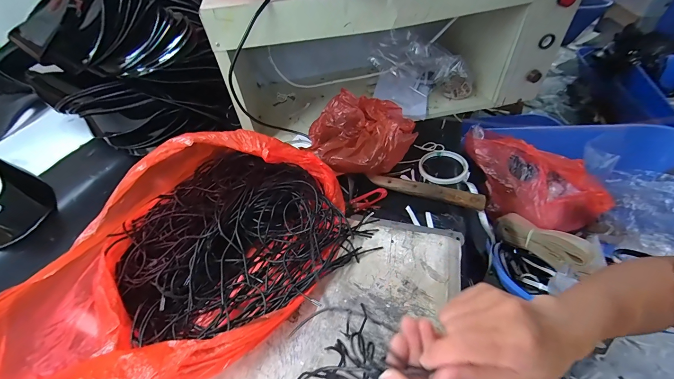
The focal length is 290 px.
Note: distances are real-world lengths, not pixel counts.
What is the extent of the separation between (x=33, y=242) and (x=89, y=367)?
0.27 m

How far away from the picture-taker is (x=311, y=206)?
0.44m

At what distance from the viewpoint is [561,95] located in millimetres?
1758

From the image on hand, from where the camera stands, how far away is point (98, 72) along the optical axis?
21.13 inches

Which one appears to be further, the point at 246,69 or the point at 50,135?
the point at 246,69

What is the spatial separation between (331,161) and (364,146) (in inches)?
2.50

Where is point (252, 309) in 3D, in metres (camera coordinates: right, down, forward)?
(-0.101, 0.144, 0.347)

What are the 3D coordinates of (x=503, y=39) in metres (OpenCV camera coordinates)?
(0.333, -0.300, 0.574)

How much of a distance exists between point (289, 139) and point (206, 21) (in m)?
0.26

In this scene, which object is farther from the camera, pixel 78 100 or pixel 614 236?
pixel 614 236

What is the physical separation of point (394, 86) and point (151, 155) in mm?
512

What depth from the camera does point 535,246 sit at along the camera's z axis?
554 millimetres

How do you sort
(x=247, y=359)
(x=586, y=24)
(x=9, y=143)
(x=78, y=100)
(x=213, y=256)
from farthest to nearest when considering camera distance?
(x=586, y=24)
(x=9, y=143)
(x=78, y=100)
(x=213, y=256)
(x=247, y=359)

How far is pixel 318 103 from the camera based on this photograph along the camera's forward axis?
2.405ft

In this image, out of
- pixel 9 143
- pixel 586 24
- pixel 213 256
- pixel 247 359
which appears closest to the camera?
pixel 247 359

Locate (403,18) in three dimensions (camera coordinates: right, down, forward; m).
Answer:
(0.114, -0.296, 0.497)

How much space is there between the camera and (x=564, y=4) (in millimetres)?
514

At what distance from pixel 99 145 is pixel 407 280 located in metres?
0.61

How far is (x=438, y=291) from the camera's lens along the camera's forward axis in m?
0.36

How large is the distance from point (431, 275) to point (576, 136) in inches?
26.85

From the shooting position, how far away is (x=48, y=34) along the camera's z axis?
499 millimetres

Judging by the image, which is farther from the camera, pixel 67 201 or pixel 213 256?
pixel 67 201

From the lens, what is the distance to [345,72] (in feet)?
2.59
